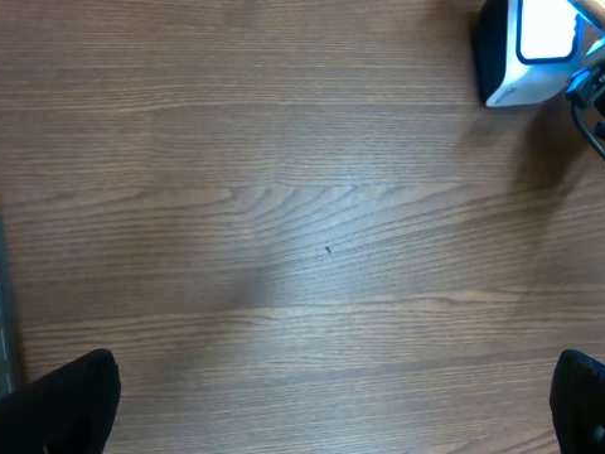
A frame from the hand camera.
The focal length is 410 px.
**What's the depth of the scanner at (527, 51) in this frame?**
0.403 metres

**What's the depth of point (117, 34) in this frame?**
0.426 metres

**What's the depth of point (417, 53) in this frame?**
0.464 metres

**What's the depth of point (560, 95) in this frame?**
0.482 metres

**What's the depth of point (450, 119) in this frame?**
0.462 metres

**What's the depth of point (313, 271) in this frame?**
0.430 metres

